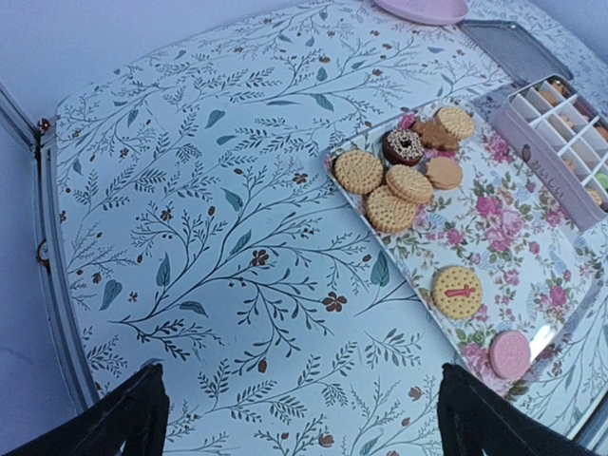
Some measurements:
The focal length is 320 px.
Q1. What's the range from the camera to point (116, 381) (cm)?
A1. 23.2 cm

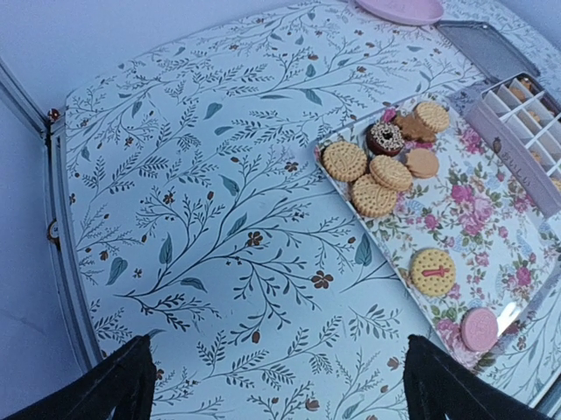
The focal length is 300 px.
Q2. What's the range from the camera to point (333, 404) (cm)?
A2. 21.8 cm

